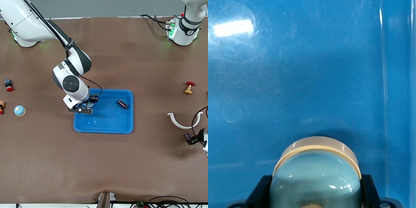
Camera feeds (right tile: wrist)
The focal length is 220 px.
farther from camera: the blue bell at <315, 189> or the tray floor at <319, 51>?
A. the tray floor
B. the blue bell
A. the tray floor
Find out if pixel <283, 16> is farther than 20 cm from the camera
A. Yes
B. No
B. No
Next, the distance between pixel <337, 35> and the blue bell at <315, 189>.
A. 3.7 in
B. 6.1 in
A. 3.7 in
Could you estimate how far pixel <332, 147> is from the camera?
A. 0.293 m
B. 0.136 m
B. 0.136 m
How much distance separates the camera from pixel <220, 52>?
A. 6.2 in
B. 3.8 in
A. 6.2 in
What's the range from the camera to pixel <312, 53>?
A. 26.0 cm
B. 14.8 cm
B. 14.8 cm
